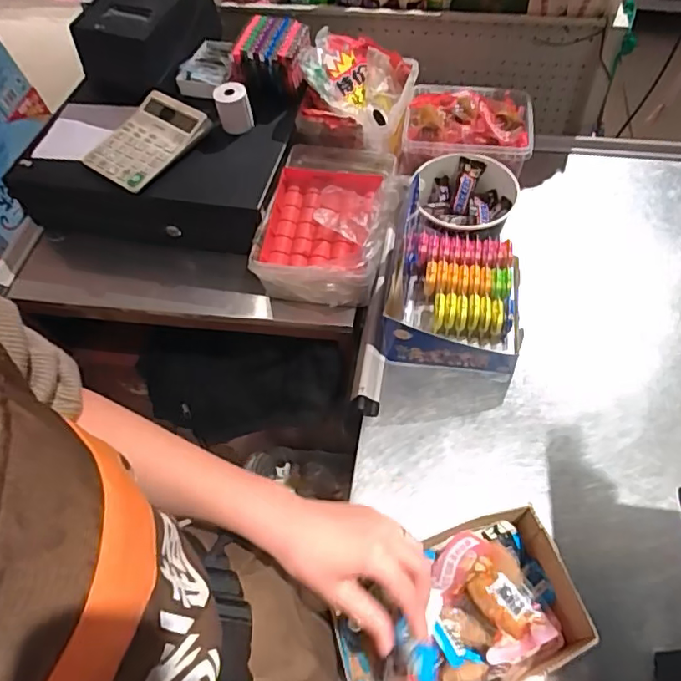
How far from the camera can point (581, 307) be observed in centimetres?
78.0

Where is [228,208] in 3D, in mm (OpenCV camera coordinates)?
(-157, -188, 776)

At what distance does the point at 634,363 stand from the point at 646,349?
2.9 cm

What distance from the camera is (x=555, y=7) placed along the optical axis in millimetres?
932

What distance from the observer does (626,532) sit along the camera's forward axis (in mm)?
612

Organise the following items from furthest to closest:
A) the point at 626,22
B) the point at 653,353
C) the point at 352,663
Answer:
1. the point at 626,22
2. the point at 653,353
3. the point at 352,663

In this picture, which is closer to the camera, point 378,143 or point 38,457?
point 38,457

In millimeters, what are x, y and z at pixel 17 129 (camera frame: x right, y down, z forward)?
(-713, -470, 1237)

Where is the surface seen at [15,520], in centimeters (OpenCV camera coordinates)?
(-12.4, 6.8, 22.4)

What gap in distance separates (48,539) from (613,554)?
0.582 meters

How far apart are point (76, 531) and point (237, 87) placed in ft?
2.424

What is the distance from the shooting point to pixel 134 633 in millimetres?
267

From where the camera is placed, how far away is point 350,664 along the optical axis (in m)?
0.531

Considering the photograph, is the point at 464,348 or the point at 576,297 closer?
the point at 464,348

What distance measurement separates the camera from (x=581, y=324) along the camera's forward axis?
0.764m

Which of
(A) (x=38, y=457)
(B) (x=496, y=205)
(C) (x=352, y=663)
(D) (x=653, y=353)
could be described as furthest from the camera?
(B) (x=496, y=205)

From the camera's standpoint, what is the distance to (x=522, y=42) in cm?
97.3

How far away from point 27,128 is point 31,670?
1.336m

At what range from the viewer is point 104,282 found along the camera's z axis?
0.880 metres

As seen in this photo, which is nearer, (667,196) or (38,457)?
(38,457)

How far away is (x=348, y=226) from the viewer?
2.483 ft

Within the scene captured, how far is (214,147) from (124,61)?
0.211 m

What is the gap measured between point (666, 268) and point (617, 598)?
484 mm
